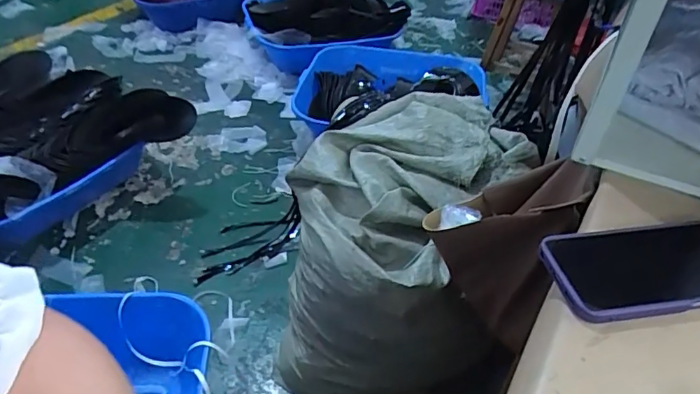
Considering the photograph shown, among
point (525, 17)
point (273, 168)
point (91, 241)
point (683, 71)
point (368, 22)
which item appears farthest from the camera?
point (525, 17)

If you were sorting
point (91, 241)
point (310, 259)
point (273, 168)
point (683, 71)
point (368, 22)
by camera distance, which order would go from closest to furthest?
1. point (683, 71)
2. point (310, 259)
3. point (91, 241)
4. point (273, 168)
5. point (368, 22)

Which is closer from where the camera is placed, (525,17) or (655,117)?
(655,117)

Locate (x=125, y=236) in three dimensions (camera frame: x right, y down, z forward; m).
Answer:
(-0.549, 0.096, 1.240)

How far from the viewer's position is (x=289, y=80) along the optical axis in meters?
1.611

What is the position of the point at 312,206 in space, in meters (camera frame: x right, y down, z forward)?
(-0.066, 0.016, 0.903)

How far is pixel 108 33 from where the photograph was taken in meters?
1.516

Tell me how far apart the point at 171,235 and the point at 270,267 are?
0.852 feet

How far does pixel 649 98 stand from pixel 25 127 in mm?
1180

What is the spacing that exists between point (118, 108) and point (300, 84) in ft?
1.878

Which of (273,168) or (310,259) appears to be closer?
(310,259)

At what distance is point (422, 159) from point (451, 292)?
0.238 m

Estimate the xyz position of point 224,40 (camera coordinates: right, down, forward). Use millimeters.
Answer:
(-396, -492, 1599)

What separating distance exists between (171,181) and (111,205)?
0.162 meters

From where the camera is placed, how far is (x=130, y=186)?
52.67 inches

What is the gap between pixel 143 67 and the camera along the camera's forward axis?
1560 mm

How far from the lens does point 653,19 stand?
1.386 ft

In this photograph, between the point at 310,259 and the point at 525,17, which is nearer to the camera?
the point at 310,259

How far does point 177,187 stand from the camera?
53.57 inches

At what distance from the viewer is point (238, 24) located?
158.6 centimetres

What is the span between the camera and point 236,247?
50.05 inches

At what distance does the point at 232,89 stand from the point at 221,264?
0.629 meters

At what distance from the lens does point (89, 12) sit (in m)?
1.583
